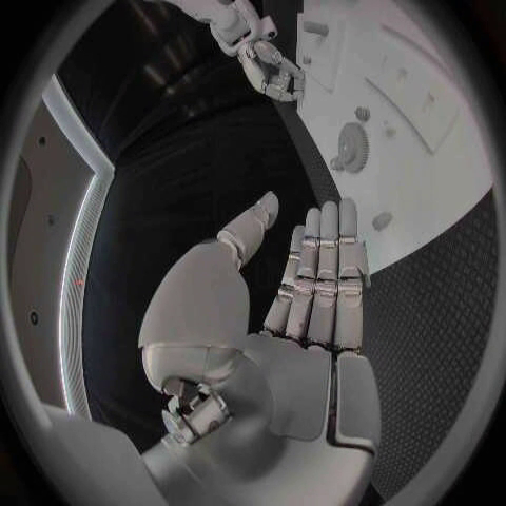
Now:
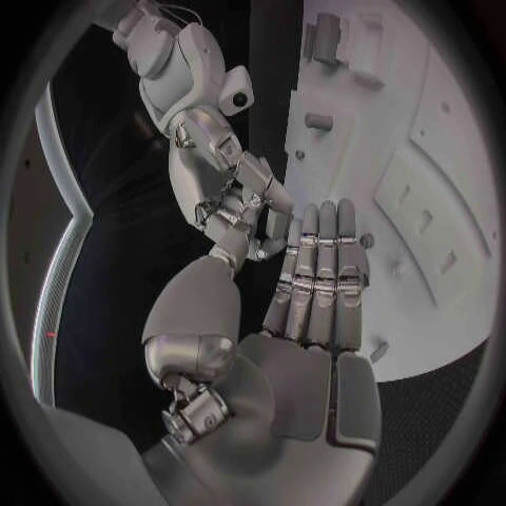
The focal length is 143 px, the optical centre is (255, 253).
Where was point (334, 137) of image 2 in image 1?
[331, 40]
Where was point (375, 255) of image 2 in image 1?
[374, 127]
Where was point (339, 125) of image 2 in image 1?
[334, 29]
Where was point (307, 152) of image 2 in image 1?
[312, 57]
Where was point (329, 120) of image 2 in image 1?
[324, 27]
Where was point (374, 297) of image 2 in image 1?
[378, 170]
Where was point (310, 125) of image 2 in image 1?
[307, 31]
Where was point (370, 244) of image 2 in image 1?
[367, 116]
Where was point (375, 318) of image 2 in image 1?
[382, 193]
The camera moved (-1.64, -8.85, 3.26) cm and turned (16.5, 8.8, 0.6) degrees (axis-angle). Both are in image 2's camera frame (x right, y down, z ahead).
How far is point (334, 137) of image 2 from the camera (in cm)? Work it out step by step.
Same point in image 1: (331, 40)
Lens distortion: too large to triangulate
Estimated depth ~ 14.3 cm
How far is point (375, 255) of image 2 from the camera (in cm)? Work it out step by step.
Same point in image 1: (374, 127)
Lens distortion: too large to triangulate
Estimated depth ~ 13.4 cm
